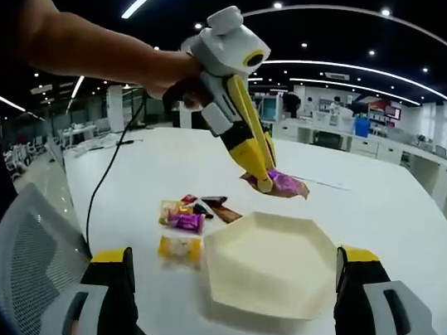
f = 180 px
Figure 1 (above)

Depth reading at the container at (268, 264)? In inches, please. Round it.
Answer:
9
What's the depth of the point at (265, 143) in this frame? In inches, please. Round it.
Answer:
8
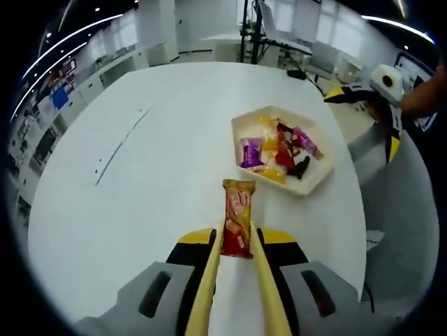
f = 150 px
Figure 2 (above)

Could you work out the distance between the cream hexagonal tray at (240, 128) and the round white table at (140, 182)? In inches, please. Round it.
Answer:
9
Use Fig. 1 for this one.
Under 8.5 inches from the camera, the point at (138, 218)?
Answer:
no
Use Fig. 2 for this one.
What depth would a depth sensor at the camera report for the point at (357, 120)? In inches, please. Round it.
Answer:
68
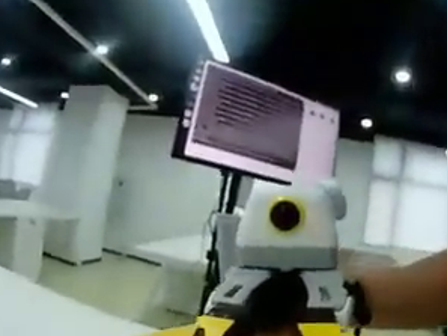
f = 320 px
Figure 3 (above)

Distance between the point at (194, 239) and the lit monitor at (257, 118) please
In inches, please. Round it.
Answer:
110
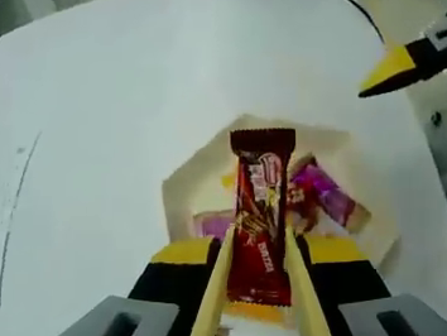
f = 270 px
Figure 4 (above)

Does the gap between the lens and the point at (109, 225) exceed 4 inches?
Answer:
yes
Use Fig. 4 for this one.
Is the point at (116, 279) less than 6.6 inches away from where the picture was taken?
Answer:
no
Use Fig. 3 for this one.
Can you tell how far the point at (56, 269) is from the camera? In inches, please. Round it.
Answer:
137
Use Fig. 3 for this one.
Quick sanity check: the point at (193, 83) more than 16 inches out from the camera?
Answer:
yes
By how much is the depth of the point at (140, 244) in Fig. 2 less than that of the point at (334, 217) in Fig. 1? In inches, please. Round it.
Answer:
6
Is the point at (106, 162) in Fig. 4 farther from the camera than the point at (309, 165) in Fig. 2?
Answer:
yes
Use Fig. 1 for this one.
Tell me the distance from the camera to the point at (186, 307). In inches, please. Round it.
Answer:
6
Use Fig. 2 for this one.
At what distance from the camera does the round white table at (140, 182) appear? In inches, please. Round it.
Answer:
9
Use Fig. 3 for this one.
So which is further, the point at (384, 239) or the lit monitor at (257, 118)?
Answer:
point at (384, 239)
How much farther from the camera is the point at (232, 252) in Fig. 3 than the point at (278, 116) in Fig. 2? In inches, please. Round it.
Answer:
28
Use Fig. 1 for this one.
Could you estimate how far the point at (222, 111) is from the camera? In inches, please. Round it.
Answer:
7
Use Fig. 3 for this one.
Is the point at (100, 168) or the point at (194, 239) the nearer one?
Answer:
point at (194, 239)
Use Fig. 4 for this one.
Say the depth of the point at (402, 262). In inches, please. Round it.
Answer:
8
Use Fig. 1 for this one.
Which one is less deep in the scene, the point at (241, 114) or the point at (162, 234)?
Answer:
point at (241, 114)
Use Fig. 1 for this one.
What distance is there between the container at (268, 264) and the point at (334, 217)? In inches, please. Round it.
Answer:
8
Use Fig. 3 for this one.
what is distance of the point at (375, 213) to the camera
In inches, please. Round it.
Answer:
172
